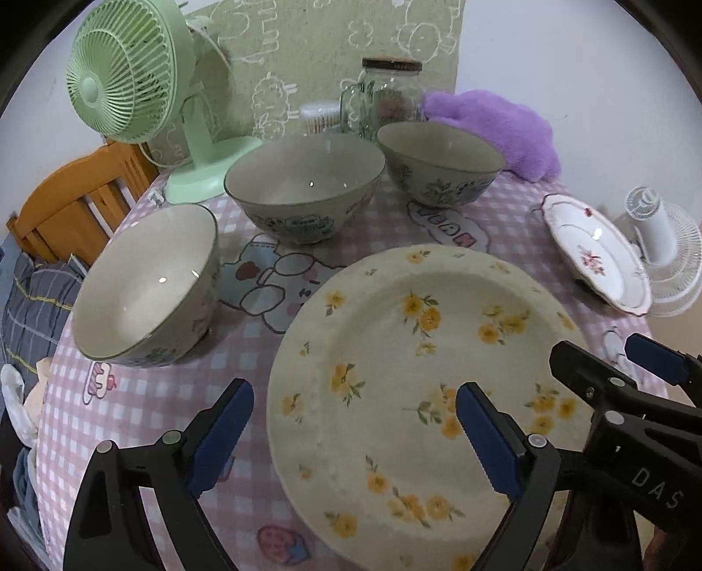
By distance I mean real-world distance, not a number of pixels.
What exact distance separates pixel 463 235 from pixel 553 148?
27.3 cm

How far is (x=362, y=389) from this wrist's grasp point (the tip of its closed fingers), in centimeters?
2.2

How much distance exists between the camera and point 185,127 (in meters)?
0.245

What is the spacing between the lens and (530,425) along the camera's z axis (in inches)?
5.13

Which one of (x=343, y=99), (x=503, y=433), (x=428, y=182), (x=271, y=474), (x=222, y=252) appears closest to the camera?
(x=503, y=433)

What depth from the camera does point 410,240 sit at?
0.230 m

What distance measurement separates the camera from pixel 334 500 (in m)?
0.098

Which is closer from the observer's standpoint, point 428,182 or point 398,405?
point 398,405

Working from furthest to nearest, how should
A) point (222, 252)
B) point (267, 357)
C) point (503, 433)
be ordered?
1. point (222, 252)
2. point (267, 357)
3. point (503, 433)

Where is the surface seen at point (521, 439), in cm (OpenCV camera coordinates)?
(5.3, 4.2, 6.6)

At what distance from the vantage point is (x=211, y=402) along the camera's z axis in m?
0.153

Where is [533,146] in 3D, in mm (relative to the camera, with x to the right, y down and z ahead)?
(253, -225, 267)

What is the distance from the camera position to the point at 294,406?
123 millimetres

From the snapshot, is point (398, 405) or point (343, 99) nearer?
point (398, 405)

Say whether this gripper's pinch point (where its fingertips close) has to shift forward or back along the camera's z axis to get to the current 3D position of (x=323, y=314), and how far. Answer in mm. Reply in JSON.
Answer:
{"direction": "forward", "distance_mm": 20}

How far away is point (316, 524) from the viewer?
3.55 inches

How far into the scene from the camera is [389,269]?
0.557 feet

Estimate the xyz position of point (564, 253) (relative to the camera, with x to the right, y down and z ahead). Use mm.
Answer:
(192, -49, 188)

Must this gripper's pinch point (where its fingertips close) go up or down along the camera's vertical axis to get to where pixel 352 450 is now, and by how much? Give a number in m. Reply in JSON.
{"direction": "down", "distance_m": 0.039}

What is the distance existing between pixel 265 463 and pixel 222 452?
71mm

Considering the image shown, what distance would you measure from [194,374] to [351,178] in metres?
0.201

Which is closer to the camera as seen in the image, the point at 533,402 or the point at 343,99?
the point at 533,402

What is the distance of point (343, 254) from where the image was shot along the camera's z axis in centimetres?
22.0

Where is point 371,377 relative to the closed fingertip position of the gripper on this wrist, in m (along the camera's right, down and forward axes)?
(0.010, 0.006, 0.023)

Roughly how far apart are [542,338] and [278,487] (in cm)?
19.0

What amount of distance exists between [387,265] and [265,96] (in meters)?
0.370

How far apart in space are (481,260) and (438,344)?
6.8cm
